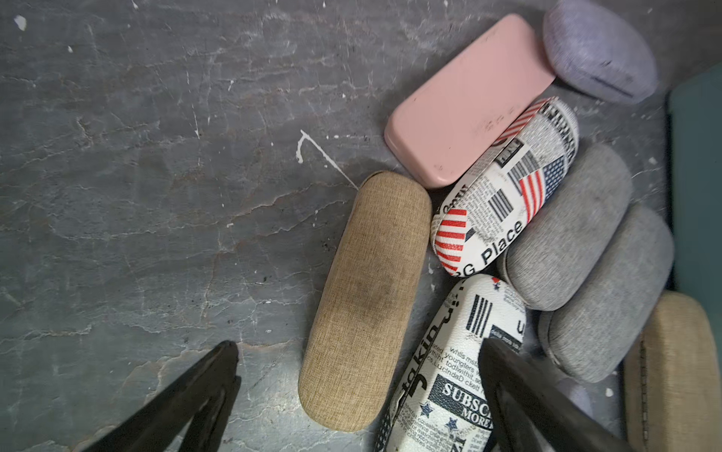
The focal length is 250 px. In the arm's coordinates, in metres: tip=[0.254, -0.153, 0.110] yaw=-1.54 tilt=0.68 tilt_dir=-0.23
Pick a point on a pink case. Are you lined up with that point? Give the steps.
Pink case: at (469, 102)
Spot straight below the gripper: (338, 321)
Gap right in the picture ≈ 0.101 m
Gap up in the picture ≈ 0.152 m
Picture right, in the arm's axes = (cos(yaw), sin(yaw)) = (cos(-1.54), sin(-1.54)) = (0.031, -1.000)
Picture up, in the arm's axes = (-sin(yaw), cos(yaw)) = (1.000, 0.031)
Move = gap right × picture right + gap up × picture up = 0.101 × (0.031, -1.000) + 0.152 × (1.000, 0.031) = (0.155, -0.096) m
Target = tip + move = (0.254, -0.153) + (0.155, -0.096) = (0.409, -0.249) m
Distance to move = √(0.155² + (-0.096)²) = 0.182 m
Lined up (within 0.02 m)? 0.182 ≥ 0.02, so no
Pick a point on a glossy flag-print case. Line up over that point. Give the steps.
Glossy flag-print case: at (504, 187)
Spot straight below the gripper: (338, 321)
Gap right in the picture ≈ 0.120 m
Gap up in the picture ≈ 0.085 m
Picture right, in the arm's axes = (cos(yaw), sin(yaw)) = (cos(-1.54), sin(-1.54)) = (0.031, -1.000)
Picture up, in the arm's axes = (-sin(yaw), cos(yaw)) = (1.000, 0.031)
Move = gap right × picture right + gap up × picture up = 0.120 × (0.031, -1.000) + 0.085 × (1.000, 0.031) = (0.089, -0.117) m
Target = tip + move = (0.254, -0.153) + (0.089, -0.117) = (0.343, -0.270) m
Distance to move = √(0.089² + (-0.117)²) = 0.147 m
Lined up before moving (within 0.02 m)? 0.147 ≥ 0.02, so no
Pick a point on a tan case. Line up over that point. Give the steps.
Tan case: at (367, 306)
Spot straight below the gripper: (338, 321)
Gap right in the picture ≈ 0.018 m
Gap up in the picture ≈ 0.008 m
Picture right, in the arm's axes = (cos(yaw), sin(yaw)) = (cos(-1.54), sin(-1.54)) = (0.031, -1.000)
Picture up, in the arm's axes = (-sin(yaw), cos(yaw)) = (1.000, 0.031)
Move = gap right × picture right + gap up × picture up = 0.018 × (0.031, -1.000) + 0.008 × (1.000, 0.031) = (0.009, -0.018) m
Target = tip + move = (0.254, -0.153) + (0.009, -0.018) = (0.263, -0.171) m
Distance to move = √(0.009² + (-0.018)²) = 0.02012 m
Lined up before moving (within 0.02 m)? 0.02012 ≥ 0.02, so no
